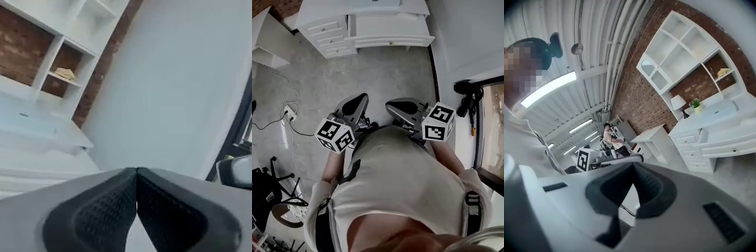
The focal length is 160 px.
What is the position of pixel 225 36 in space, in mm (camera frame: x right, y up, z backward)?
(619, 529, -800)

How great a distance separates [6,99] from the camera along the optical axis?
0.87 metres

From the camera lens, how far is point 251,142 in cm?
94.3

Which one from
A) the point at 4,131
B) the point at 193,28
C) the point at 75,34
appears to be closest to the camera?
the point at 4,131

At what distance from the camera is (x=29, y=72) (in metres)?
1.11

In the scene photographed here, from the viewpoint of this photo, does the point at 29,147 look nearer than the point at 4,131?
No

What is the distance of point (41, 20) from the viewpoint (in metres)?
0.76

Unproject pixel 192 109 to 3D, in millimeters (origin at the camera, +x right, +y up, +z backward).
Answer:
(388, 86, -918)

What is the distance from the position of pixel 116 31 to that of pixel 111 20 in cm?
36.9

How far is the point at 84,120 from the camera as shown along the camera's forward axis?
1629mm

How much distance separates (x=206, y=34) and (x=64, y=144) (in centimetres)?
110.7

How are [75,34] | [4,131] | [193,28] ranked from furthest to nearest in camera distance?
[75,34] > [193,28] > [4,131]

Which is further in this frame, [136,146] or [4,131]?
[136,146]

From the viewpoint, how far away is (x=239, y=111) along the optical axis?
0.92 metres

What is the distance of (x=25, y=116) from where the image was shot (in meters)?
0.80

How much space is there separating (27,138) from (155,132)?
0.74 meters

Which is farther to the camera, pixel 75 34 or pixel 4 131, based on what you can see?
pixel 75 34

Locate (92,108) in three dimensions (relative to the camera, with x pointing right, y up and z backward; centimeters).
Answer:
(-32.8, 16.3, -158.0)

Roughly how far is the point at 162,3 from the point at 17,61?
4.326 ft

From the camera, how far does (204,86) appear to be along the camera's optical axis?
2.870ft

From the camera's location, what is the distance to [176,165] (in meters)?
0.94

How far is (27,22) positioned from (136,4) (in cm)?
107.2

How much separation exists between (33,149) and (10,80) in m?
0.59
